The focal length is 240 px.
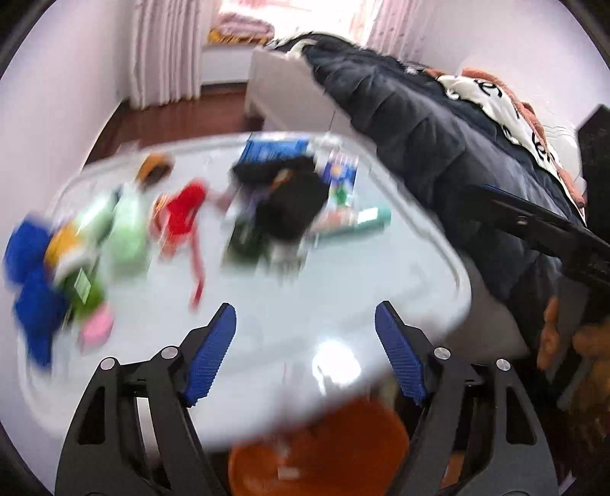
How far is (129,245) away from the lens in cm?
19.4

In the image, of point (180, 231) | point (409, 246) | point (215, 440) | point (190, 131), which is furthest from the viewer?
point (190, 131)

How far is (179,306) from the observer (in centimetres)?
20.3

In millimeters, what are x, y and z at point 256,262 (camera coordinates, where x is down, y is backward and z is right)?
(15, -250, -55)

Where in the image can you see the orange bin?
(324, 450)

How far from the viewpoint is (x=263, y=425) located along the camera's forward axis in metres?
0.15

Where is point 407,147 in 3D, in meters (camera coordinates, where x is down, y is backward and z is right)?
(-0.203, -0.411, 0.202)

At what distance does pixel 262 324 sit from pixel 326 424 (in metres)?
0.13

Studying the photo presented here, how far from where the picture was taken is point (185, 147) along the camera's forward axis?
1.157ft

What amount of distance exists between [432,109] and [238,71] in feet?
5.99

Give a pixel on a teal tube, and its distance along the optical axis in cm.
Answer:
(361,223), 29.7 cm

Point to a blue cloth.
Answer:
(30, 282)

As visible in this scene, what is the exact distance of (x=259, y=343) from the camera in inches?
7.92

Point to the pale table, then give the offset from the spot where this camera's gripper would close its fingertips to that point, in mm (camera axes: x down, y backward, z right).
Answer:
(343,305), offset (26, -114, 39)

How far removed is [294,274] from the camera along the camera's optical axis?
0.26 metres

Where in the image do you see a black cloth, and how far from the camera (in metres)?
(293, 205), 0.227 metres

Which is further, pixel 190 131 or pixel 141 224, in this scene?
pixel 190 131

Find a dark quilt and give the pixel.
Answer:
(438,133)

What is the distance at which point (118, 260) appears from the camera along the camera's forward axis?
183 millimetres

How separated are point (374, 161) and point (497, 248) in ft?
0.97

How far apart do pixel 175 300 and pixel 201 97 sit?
6.278 feet

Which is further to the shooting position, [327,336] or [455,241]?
[455,241]

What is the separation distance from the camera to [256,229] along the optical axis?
0.830ft
